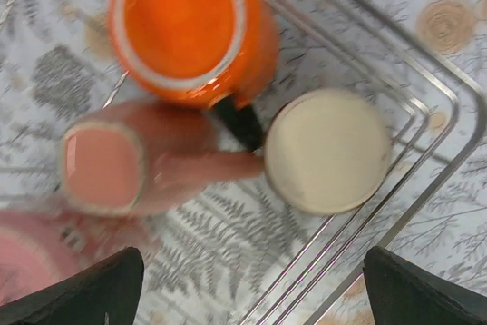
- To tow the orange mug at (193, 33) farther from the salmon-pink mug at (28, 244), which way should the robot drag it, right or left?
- Right.
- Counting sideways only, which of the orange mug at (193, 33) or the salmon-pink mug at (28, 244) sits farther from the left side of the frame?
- The orange mug.
